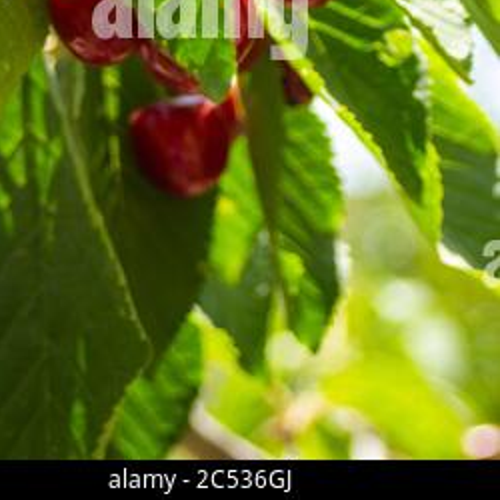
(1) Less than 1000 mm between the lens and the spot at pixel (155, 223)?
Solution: Yes
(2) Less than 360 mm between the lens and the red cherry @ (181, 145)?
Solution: No
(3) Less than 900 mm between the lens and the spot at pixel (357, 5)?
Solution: Yes
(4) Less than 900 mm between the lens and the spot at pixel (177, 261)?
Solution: Yes
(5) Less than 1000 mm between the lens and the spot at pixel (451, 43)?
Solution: Yes
